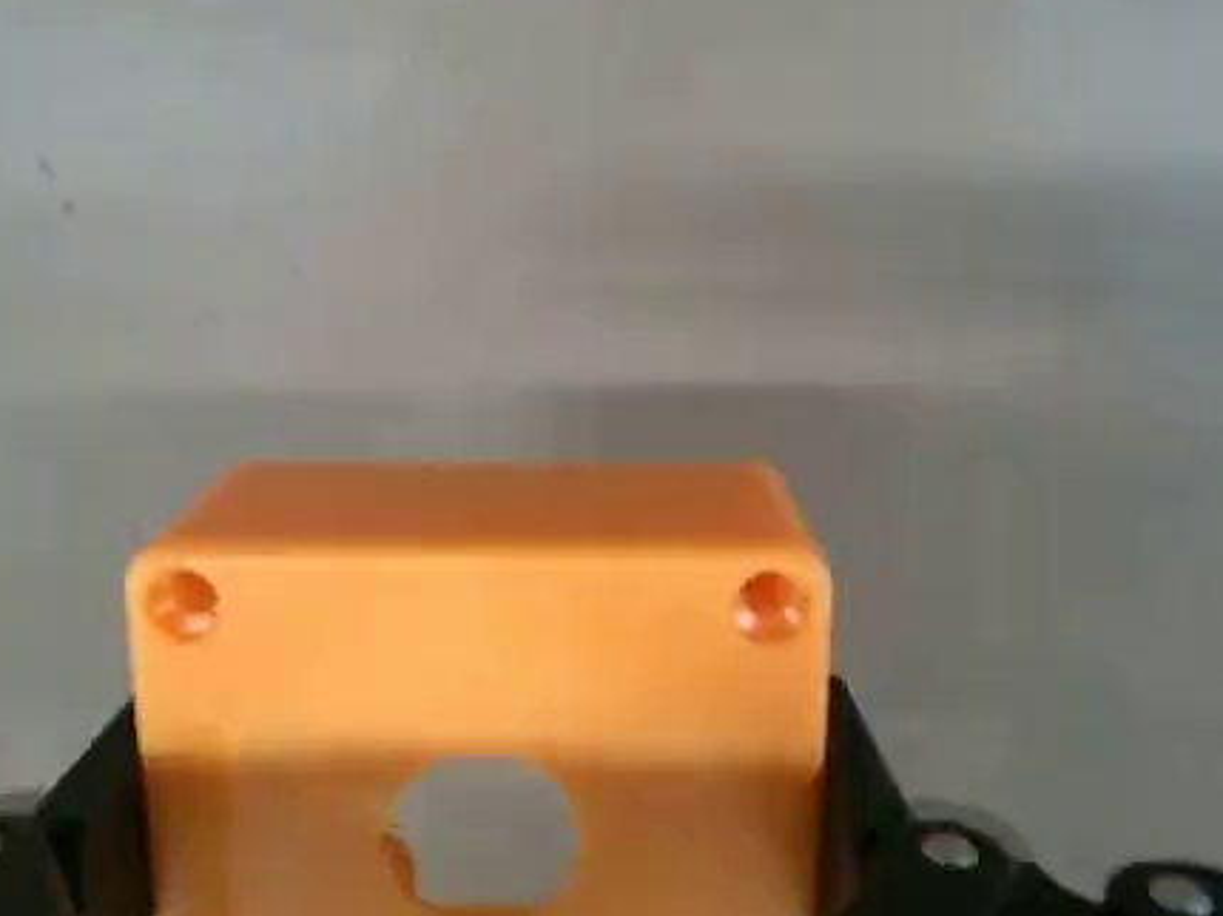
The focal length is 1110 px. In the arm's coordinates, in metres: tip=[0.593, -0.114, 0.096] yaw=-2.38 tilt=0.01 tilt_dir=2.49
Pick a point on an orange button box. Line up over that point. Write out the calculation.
Orange button box: at (302, 652)
Going straight down, the gripper lands at: (533, 505)
Offset right in the image ~ -0.019 m
Offset up in the image ~ 0.022 m, ignoring height (the point only appears below the landing spot because of the viewpoint)
Image right, in the arm's axes = (cos(yaw), sin(yaw)) = (cos(-2.38), sin(-2.38)) = (-0.724, -0.690)
Image up, in the arm's axes = (-sin(yaw), cos(yaw)) = (0.690, -0.724)
Move = offset right * image right + offset up * image up = -0.019 * (-0.724, -0.690) + 0.022 * (0.690, -0.724) = (0.029, -0.003) m
Target = tip + move = (0.593, -0.114) + (0.029, -0.003) = (0.622, -0.117) m
Length of the move = sqrt(0.029**2 + (-0.003)**2) = 0.029 m
Lined up before moving (within 0.02 m)? 0.029 >= 0.02, so no
